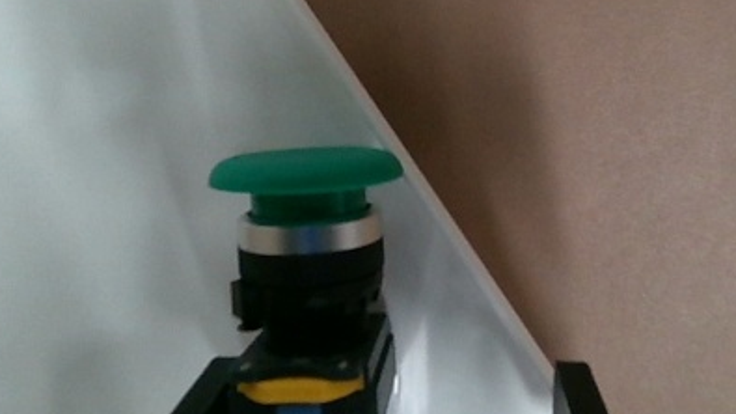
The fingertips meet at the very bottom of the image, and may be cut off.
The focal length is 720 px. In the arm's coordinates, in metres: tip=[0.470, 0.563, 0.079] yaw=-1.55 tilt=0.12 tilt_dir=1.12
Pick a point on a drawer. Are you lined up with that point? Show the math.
Drawer: pixel (38, 112)
Spot straight below the gripper: (406, 394)
Error right in the picture: about -0.092 m
Error up in the picture: about 0.064 m
Picture right, in the arm's axes = (cos(yaw), sin(yaw)) = (cos(-1.55), sin(-1.55)) = (0.021, -1.000)
Picture up, in the arm's axes = (-sin(yaw), cos(yaw)) = (1.000, 0.021)
Move = error right * picture right + error up * picture up = -0.092 * (0.021, -1.000) + 0.064 * (1.000, 0.021) = (0.062, 0.093) m
Goal = tip + move = (0.470, 0.563) + (0.062, 0.093) = (0.532, 0.656) m
Distance to move = sqrt(0.062^2 + 0.093^2) = 0.112 m
Lined up (within 0.02 m)? 0.112 >= 0.02, so no
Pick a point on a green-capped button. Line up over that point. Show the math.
Green-capped button: pixel (304, 334)
Spot straight below the gripper: (406, 394)
Error right in the picture: about -0.017 m
Error up in the picture: about 0.021 m
Picture right, in the arm's axes = (cos(yaw), sin(yaw)) = (cos(-1.55), sin(-1.55)) = (0.021, -1.000)
Picture up, in the arm's axes = (-sin(yaw), cos(yaw)) = (1.000, 0.021)
Move = error right * picture right + error up * picture up = -0.017 * (0.021, -1.000) + 0.021 * (1.000, 0.021) = (0.021, 0.017) m
Goal = tip + move = (0.470, 0.563) + (0.021, 0.017) = (0.491, 0.580) m
Distance to move = sqrt(0.021^2 + 0.017^2) = 0.027 m
Lined up before moving (within 0.02 m)? 0.027 >= 0.02, so no
